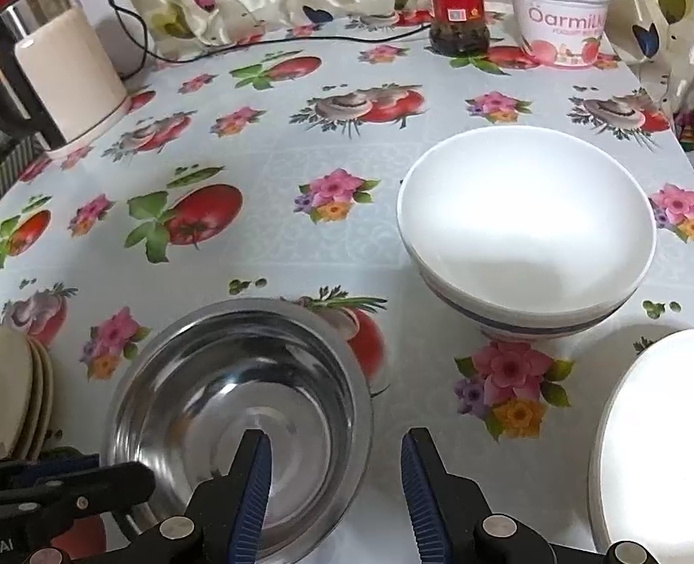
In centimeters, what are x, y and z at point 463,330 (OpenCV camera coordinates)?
(6.0, 2.4, 22.2)

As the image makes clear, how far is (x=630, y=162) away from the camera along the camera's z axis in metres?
0.279

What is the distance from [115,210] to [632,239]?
397 millimetres

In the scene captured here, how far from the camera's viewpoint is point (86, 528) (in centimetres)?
18.9

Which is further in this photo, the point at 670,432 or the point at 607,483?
the point at 670,432

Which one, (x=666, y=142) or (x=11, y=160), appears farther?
(x=11, y=160)

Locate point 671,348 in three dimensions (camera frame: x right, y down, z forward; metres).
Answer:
(0.118, 0.021, 0.129)

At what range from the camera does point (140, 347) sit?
0.259 m

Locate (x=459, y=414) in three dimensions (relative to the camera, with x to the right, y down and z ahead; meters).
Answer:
(0.052, 0.060, 0.195)

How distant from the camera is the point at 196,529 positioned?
71 mm

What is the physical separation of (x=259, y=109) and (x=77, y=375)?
300 mm

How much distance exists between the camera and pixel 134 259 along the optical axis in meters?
0.316

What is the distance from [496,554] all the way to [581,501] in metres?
0.126

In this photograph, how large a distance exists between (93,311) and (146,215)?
3.84 inches

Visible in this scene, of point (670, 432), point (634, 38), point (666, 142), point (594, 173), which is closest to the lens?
point (670, 432)

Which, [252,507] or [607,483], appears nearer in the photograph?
[252,507]

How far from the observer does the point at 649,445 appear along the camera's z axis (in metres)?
0.133

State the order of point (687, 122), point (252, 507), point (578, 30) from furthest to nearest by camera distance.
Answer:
1. point (687, 122)
2. point (578, 30)
3. point (252, 507)

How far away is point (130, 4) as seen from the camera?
509 millimetres

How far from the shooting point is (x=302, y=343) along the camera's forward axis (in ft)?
0.637

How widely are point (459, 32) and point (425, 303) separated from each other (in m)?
0.325

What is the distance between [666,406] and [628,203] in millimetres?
88

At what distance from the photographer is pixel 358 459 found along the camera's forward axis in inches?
5.99
